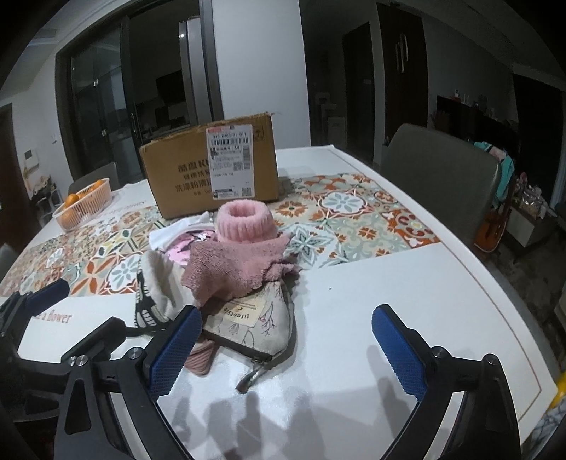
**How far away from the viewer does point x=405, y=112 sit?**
196 centimeters.

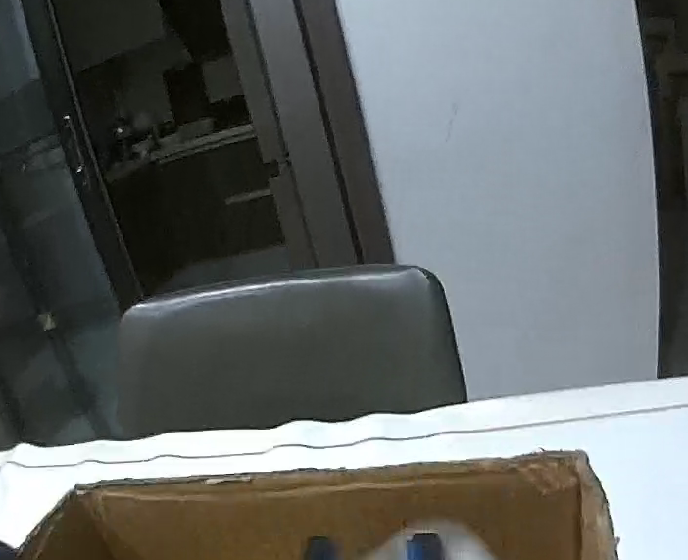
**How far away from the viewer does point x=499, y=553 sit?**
21 centimeters.

